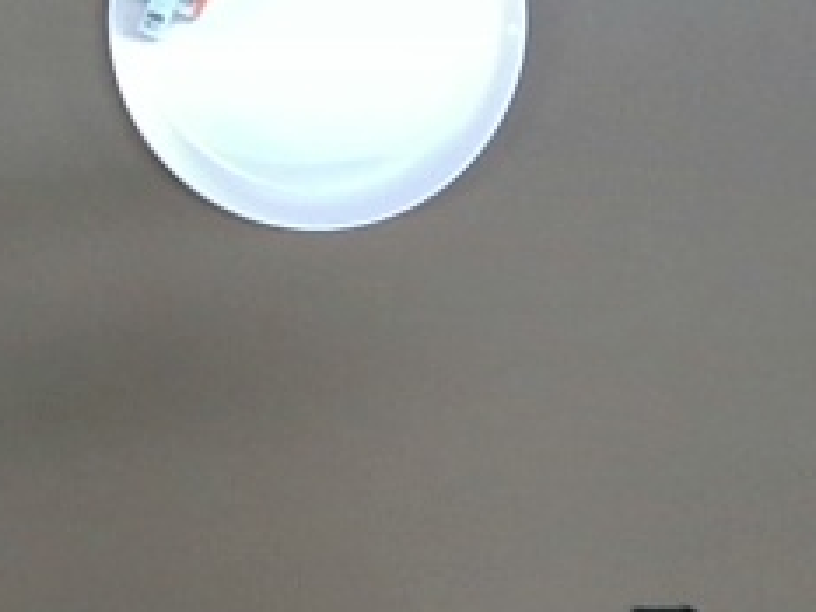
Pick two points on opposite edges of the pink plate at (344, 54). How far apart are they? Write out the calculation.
True size ≈ 18.6 cm
Edges: (106, 22), (527, 22)
Apparent size = 527 - 106 = 421 px
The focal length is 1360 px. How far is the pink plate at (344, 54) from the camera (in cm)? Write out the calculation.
Depth = focal length · true size / apparent size = 1360 · 18.6 / 421 = 60.1 cm
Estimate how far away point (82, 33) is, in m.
0.615
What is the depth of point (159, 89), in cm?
60.8
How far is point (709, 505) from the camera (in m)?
0.645
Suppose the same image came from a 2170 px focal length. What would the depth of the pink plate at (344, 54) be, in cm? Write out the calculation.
Depth = focal length · true size / apparent size = 2170 · 18.6 / 421 = 95.9 cm
